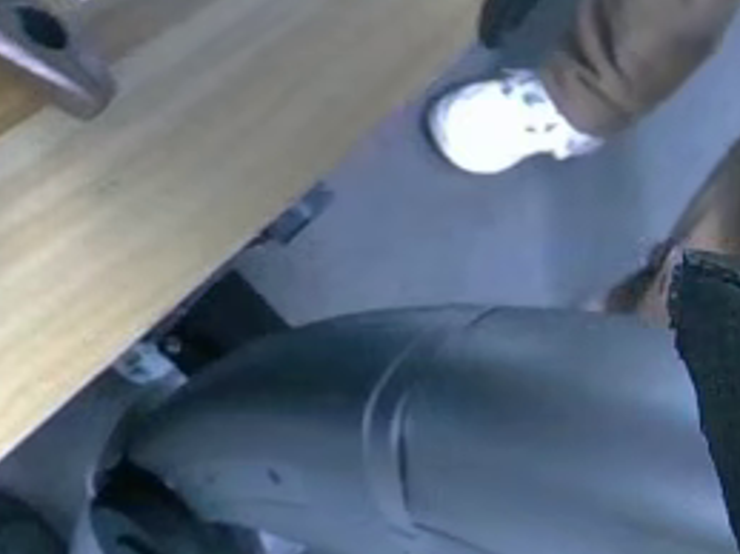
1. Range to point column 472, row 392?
367 millimetres
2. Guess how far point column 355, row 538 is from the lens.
410 millimetres
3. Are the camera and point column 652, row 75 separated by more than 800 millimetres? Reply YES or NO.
YES
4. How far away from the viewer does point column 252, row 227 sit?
268 millimetres
